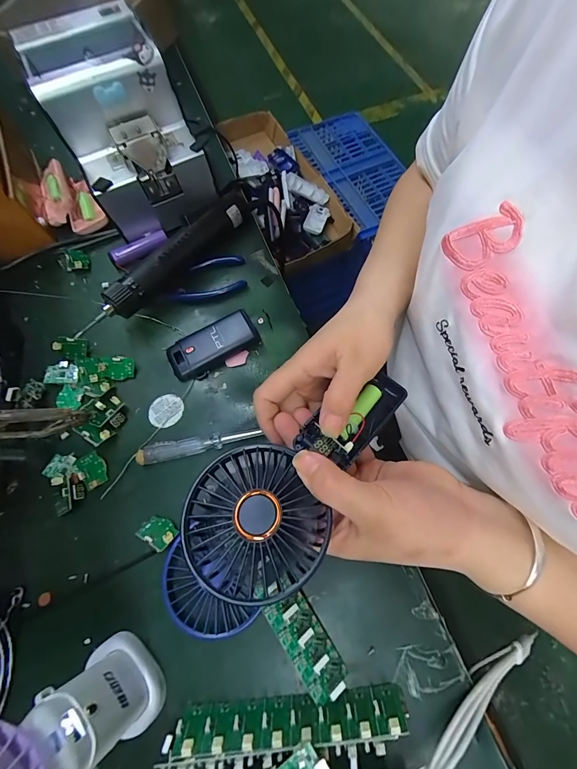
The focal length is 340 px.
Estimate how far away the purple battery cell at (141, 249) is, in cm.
40.7
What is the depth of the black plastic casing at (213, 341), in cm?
36.1
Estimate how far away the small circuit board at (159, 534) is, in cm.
29.1
